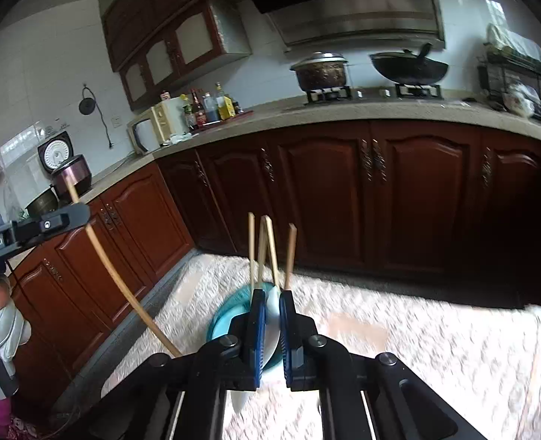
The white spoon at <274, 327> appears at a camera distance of 115 millimetres.
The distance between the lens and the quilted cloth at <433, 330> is 241 millimetres.
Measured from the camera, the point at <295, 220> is 1041 millimetres away.
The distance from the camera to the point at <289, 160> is 883 millimetres.
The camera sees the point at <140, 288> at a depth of 1207 millimetres.
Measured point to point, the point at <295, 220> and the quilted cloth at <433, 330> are 824 millimetres apart.
